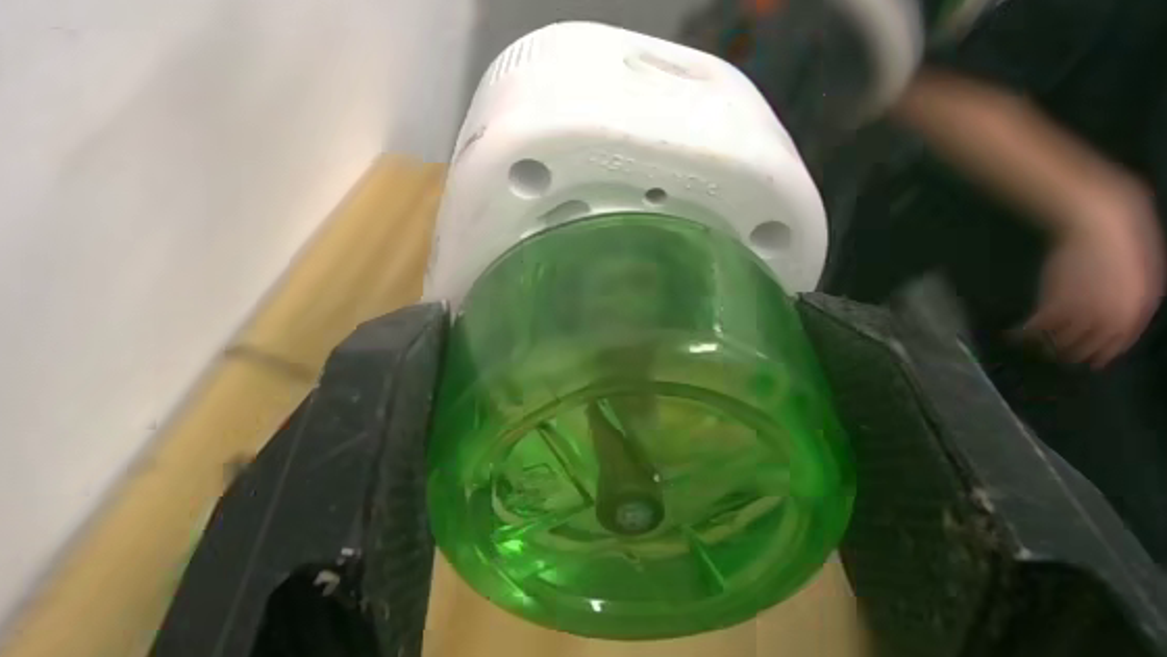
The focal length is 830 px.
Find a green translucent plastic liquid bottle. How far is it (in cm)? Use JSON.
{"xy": [642, 470], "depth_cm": 8.2}
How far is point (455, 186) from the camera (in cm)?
9.6
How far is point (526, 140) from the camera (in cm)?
9.1
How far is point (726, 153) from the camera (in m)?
0.093
